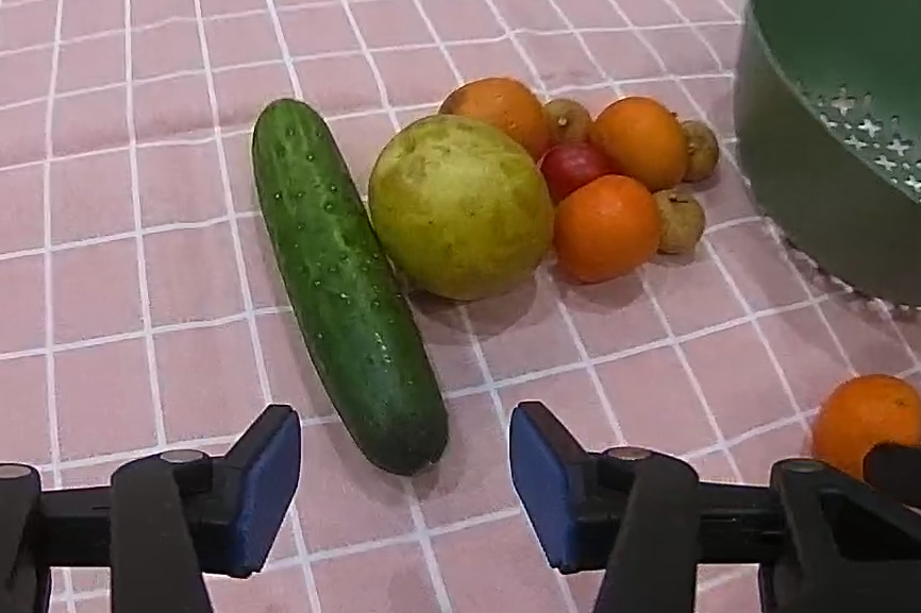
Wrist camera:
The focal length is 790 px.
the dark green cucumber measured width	3.5 cm.
